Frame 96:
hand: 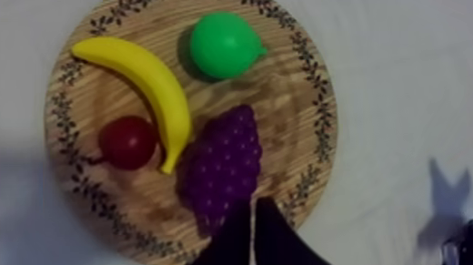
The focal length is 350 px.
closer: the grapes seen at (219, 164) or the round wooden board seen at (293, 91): the grapes
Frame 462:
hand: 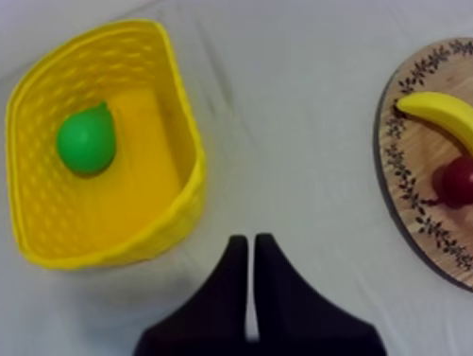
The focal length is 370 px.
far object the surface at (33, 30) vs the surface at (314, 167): the surface at (33, 30)
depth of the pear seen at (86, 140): 14.4 inches
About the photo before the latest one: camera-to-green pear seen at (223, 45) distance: 13.4 inches
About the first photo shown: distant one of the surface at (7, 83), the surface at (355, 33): the surface at (355, 33)
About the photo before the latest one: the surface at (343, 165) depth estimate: 16.8 inches
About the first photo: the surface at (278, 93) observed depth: 16.1 inches
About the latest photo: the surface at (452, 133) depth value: 14.1 inches
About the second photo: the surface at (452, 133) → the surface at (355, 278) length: 7.8 inches
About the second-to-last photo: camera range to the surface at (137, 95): 14.1 inches
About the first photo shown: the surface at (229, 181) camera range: 12.9 inches
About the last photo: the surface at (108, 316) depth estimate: 14.3 inches
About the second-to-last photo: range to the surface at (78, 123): 12.9 inches
